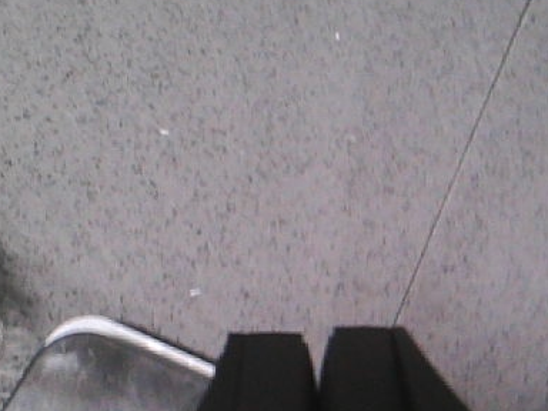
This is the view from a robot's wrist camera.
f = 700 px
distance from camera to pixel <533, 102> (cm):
39
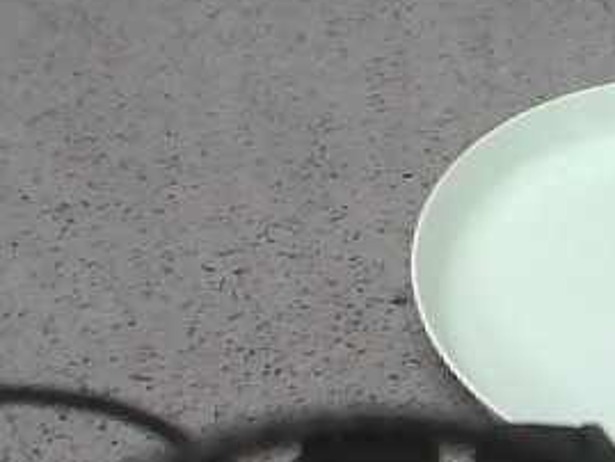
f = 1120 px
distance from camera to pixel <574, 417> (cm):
30
